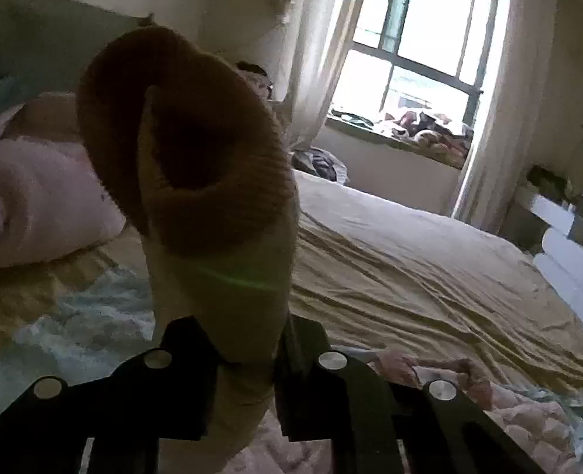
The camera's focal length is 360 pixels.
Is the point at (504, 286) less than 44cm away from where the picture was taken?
no
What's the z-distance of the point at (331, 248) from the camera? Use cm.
97cm
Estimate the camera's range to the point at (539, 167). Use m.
2.42m
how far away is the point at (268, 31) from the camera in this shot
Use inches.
95in
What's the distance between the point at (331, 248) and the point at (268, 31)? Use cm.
215cm
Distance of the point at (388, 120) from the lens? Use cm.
281cm
